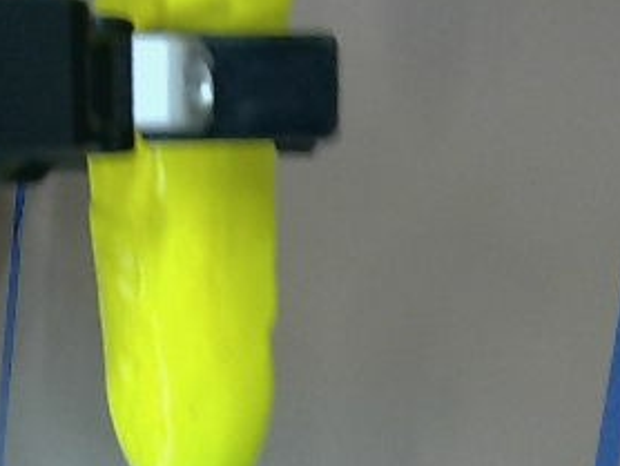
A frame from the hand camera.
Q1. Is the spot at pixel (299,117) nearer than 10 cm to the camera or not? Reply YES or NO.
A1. NO

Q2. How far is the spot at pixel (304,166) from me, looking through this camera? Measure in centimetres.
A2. About 52.9 cm

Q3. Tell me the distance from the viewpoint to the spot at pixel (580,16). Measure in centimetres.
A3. About 42.5 cm

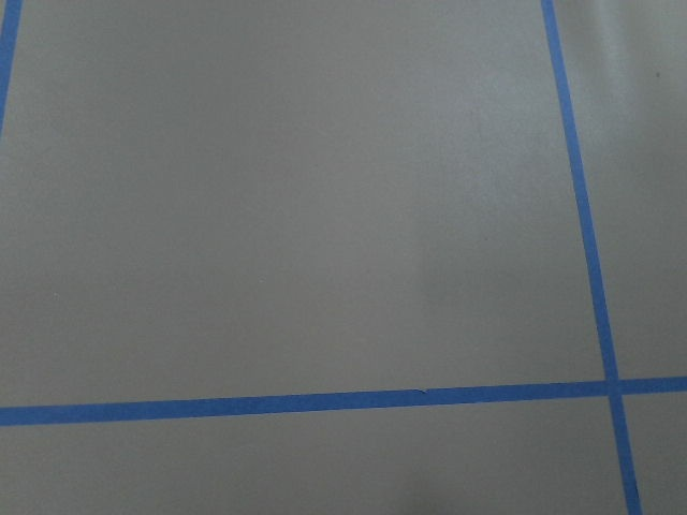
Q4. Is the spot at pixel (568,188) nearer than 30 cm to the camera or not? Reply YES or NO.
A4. NO

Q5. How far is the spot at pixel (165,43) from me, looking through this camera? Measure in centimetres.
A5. About 35.1 cm

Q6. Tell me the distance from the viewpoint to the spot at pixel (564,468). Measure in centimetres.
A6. About 31.8 cm

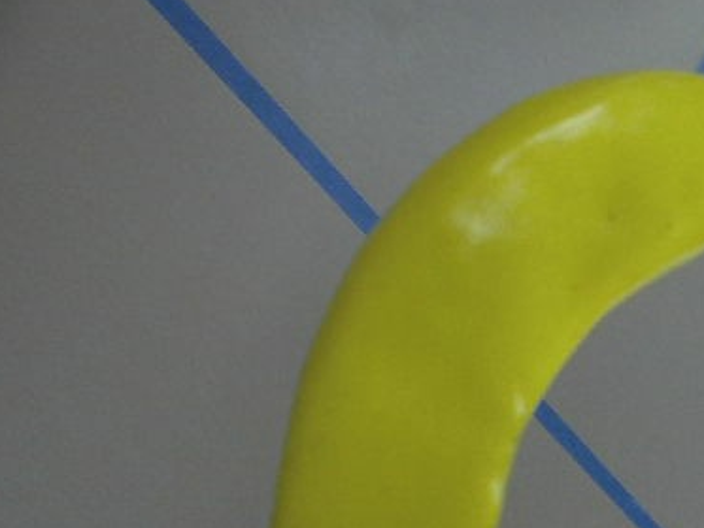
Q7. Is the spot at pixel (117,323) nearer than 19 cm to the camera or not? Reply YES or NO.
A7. NO

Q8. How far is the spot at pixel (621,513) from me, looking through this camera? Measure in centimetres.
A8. About 48.6 cm

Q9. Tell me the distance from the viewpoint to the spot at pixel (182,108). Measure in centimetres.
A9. About 30.5 cm

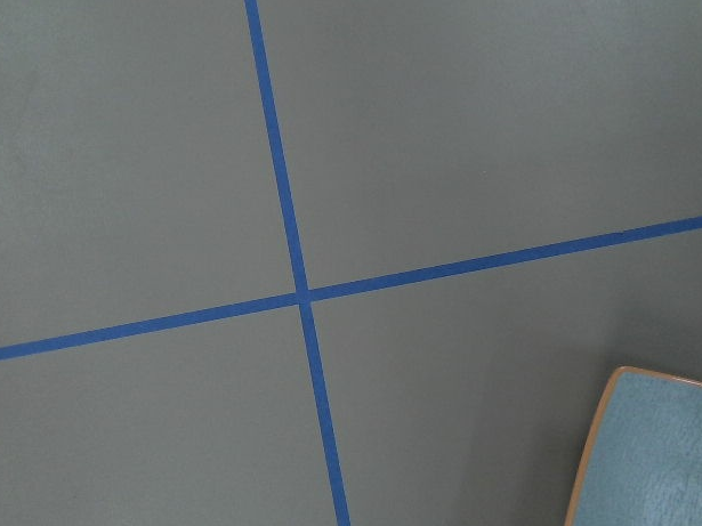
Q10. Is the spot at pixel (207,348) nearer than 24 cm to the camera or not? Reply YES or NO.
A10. NO

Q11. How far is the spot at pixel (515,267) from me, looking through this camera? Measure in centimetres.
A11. About 44.1 cm

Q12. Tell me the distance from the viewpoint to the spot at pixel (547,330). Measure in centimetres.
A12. About 43.6 cm

